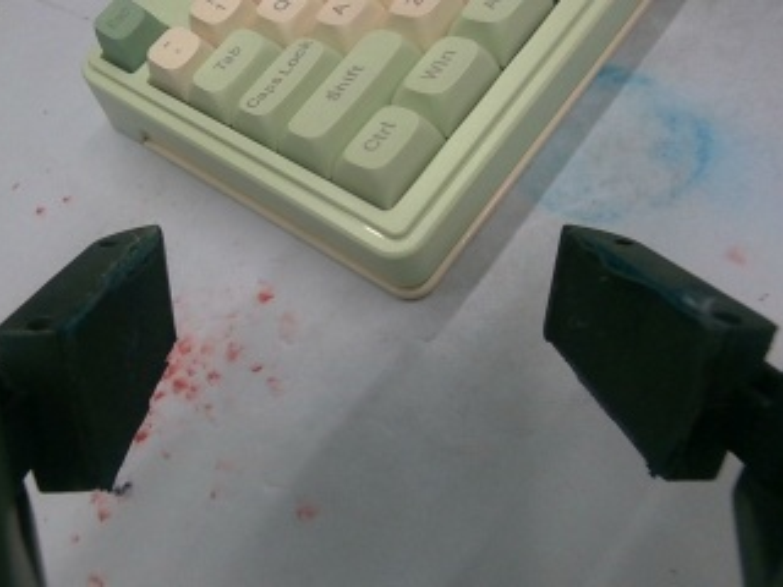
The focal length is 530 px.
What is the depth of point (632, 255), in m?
0.086
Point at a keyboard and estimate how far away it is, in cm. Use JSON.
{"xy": [363, 113], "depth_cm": 12.9}
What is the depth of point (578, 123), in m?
0.140
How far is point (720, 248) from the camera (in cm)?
11.5
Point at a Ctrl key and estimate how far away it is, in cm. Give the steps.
Position in the image: (392, 150)
Edges: (358, 193), (417, 115)
Size in the image = √((417 - 358)² + (193 - 115)²) = 98 px
True size ≈ 2.2 cm
Depth = focal length · true size / size in the image = 530 · 2.2 / 98 = 11.9 cm
